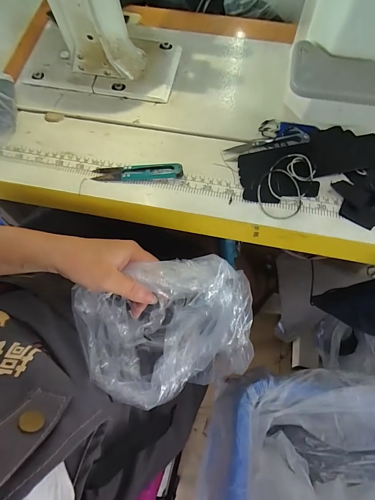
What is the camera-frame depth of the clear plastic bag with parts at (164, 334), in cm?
32.8
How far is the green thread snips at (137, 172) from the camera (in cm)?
33.9
